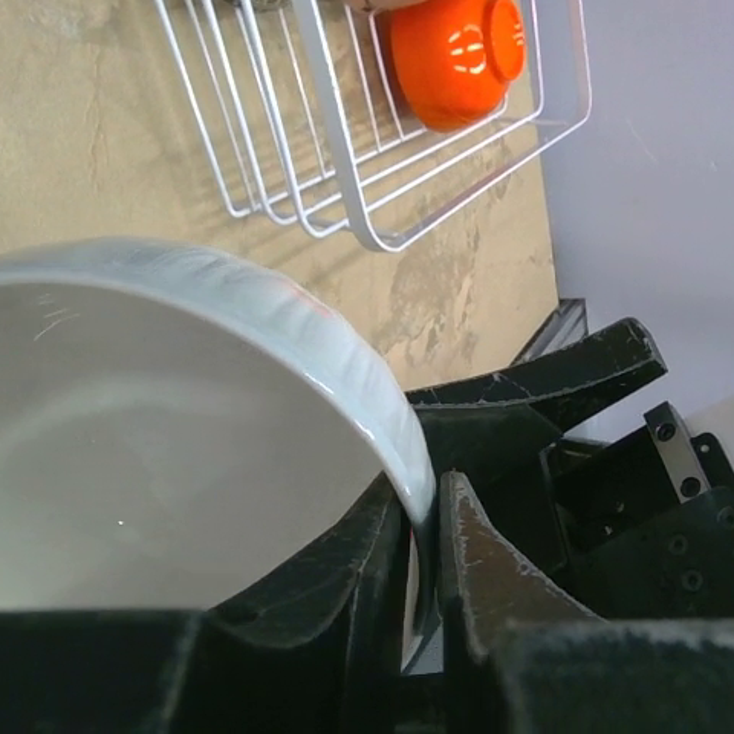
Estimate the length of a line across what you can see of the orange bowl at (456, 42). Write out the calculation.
Physical span: about 9.2 cm
Edges: (393, 65), (523, 65)
Span in pixels = 523 - 393 = 130 px
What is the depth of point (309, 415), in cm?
14.7
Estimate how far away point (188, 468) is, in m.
0.16
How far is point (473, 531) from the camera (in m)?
0.10
